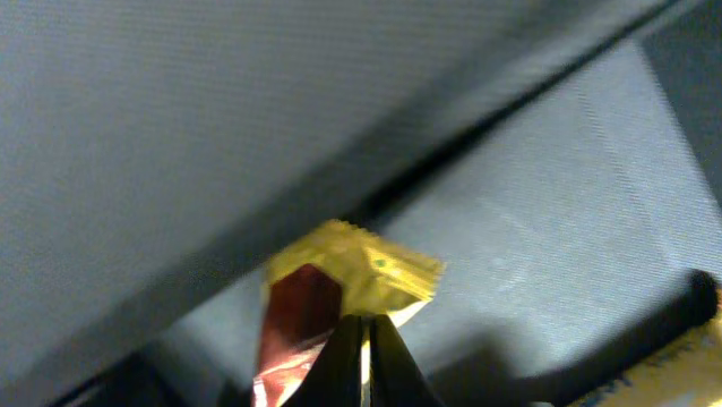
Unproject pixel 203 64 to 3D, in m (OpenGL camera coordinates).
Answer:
(-0.048, 0.043, -0.113)

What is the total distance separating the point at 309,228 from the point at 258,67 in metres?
0.052

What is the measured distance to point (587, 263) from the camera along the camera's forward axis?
0.385 feet

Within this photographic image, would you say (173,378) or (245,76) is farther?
(173,378)

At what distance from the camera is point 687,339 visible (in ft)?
0.384

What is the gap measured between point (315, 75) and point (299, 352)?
0.081 metres

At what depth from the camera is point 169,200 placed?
124mm

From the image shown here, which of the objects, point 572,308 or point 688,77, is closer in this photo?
point 688,77

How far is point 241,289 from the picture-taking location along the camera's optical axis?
12.9 cm

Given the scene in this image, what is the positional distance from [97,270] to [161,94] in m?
0.068

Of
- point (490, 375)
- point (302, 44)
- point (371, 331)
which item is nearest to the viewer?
point (371, 331)

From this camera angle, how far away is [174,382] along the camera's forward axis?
0.458 ft

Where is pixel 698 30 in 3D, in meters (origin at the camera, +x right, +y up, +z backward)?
(0.093, 0.048, -0.099)

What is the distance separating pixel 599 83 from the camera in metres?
0.104

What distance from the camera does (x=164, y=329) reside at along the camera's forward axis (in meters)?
0.135

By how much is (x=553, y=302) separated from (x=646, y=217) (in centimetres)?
3.9

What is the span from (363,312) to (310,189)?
0.142 ft

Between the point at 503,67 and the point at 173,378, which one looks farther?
the point at 173,378

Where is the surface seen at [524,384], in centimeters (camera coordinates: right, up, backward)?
(5.9, -6.5, -13.0)

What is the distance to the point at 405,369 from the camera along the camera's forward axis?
0.213 feet

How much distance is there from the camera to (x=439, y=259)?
0.121 meters

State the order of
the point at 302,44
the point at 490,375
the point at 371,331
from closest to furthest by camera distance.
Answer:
the point at 371,331 → the point at 302,44 → the point at 490,375

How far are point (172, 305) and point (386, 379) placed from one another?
10.1 cm
